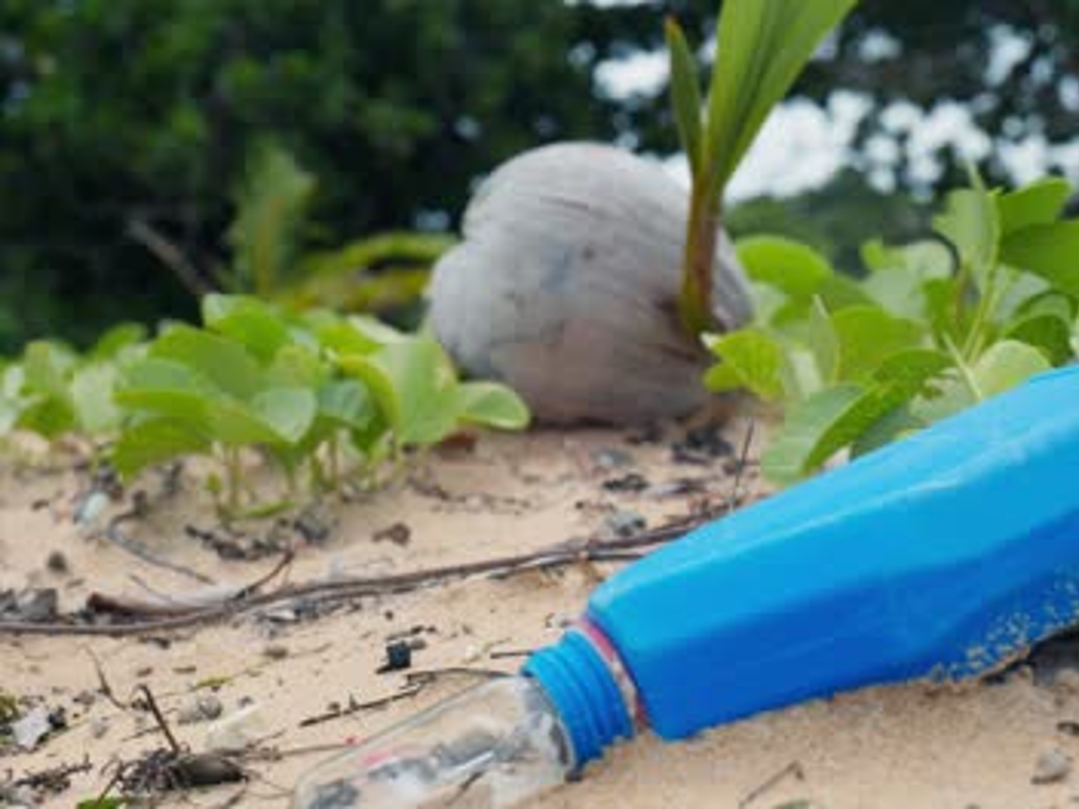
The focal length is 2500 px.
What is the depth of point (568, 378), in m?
1.437
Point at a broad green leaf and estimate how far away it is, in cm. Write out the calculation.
Position in the image: (844, 415)
Endpoints: (764, 470), (942, 353)
Size in pixels = sqrt((942 - 764)**2 + (470 - 353)**2) = 213 px
True size ~ 9.0 cm
Distance = focal length * true size / size in pixels = 2500 * 9.0 / 213 = 105.6 cm
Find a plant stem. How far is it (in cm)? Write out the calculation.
Position in the image: (700, 255)
Endpoints: (694, 338), (703, 176)
Size in pixels = sqrt((703 - 694)**2 + (338 - 176)**2) = 162 px
True size ~ 8.9 cm
Distance = focal length * true size / size in pixels = 2500 * 8.9 / 162 = 137.3 cm
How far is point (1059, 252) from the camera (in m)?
1.156
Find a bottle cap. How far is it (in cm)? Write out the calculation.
Position in the image: (580, 694)
Endpoints: (556, 645), (608, 743)
Size in pixels = sqrt((608 - 556)**2 + (743 - 645)**2) = 111 px
True size ~ 3.8 cm
Distance = focal length * true size / size in pixels = 2500 * 3.8 / 111 = 85.6 cm
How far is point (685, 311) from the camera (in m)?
1.417
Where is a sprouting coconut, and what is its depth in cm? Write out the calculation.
Position in the image: (580, 289)
Endpoints: (473, 200), (706, 393)
Size in pixels = sqrt((706 - 473)**2 + (393 - 200)**2) = 303 px
True size ~ 17.3 cm
Distance = focal length * true size / size in pixels = 2500 * 17.3 / 303 = 142.7 cm
